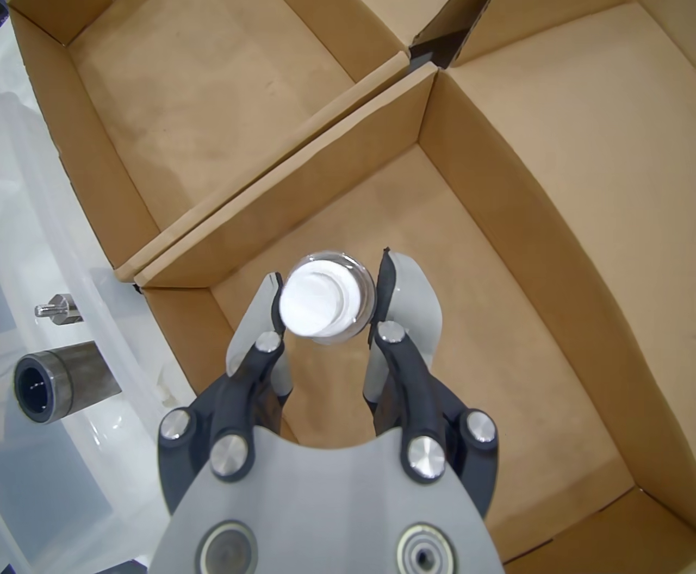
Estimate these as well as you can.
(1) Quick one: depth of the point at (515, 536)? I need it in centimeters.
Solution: 17.5
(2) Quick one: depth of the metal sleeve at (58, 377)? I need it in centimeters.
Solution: 16.4
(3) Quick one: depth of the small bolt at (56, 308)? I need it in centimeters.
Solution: 18.5
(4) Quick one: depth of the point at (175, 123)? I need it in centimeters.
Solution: 22.0
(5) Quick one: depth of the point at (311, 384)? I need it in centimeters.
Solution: 20.0
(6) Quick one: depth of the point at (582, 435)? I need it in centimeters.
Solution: 17.0
